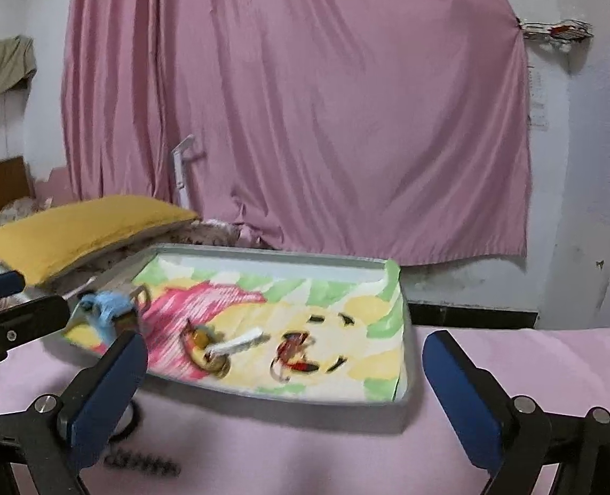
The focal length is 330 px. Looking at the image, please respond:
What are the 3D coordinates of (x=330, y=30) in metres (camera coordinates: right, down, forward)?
(0.118, -0.886, 1.131)

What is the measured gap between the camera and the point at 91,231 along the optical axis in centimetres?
65.3

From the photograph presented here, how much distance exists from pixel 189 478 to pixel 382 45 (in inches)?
53.97

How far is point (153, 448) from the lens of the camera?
0.180m

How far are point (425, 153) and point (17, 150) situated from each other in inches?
112.77

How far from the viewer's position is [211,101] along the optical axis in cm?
136.0

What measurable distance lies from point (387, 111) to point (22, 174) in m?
2.669

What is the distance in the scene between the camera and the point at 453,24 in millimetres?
951

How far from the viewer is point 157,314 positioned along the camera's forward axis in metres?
0.337

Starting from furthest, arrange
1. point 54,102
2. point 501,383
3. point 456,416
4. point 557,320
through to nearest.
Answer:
point 54,102 > point 557,320 > point 501,383 > point 456,416

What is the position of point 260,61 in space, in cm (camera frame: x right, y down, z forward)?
(-18.3, -80.9, 125.0)

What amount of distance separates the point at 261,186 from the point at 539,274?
1.360 m

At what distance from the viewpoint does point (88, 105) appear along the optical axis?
4.905ft

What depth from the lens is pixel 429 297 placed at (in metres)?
1.418

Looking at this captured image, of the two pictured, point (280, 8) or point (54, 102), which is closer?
point (280, 8)

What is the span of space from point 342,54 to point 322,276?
3.607ft

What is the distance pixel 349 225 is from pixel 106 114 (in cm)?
145.8

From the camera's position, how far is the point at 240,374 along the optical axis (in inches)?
10.07

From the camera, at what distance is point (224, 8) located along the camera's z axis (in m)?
1.177

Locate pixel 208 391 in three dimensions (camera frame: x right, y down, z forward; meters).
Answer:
(-0.066, 0.101, 0.206)

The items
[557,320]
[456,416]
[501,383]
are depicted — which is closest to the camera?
[456,416]

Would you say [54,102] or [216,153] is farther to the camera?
[54,102]

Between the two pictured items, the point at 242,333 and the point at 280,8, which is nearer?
the point at 242,333
